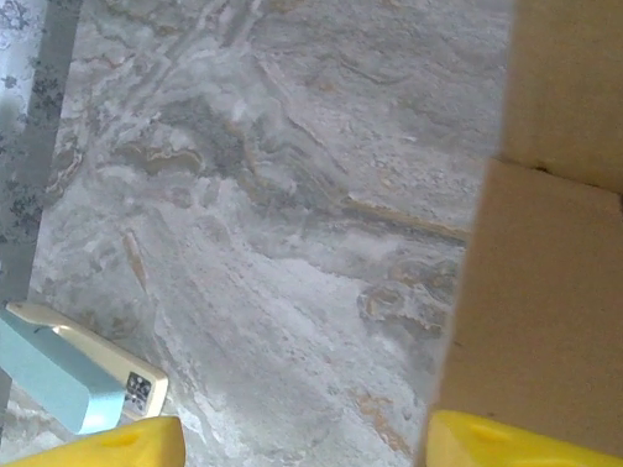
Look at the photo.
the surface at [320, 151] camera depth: 0.32m
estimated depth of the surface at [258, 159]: 0.34m
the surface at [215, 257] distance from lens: 0.34m
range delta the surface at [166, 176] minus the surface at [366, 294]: 0.07m
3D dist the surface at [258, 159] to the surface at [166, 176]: 0.08m
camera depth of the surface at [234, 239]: 0.34m
